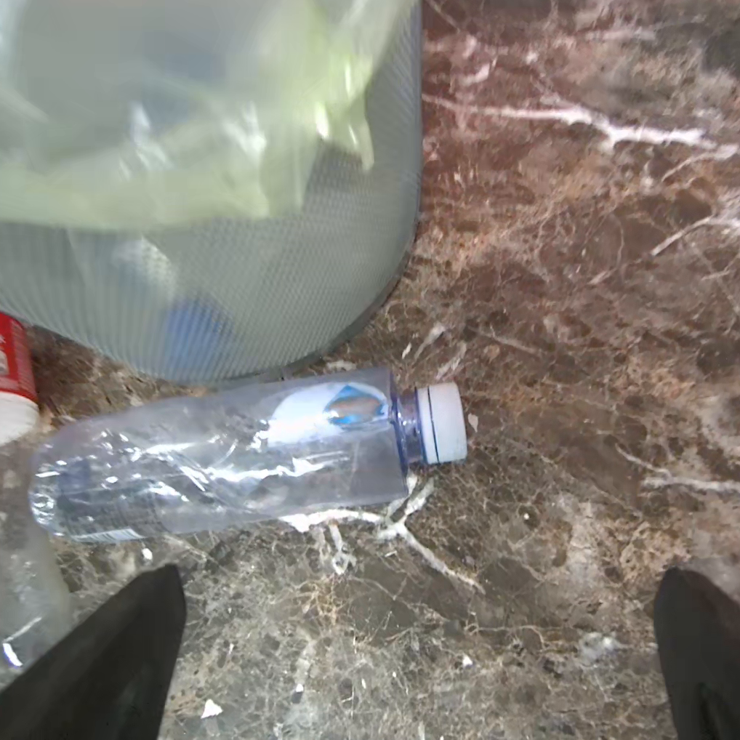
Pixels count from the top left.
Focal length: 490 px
- Compared with the white cap @ (437, 399), which side edge of the frame is the bottle @ (268, 451) closer to, right or left?
- left
- Scanning the image from left to right, would you reach the bottle @ (268, 451) before or after the gripper?
- before
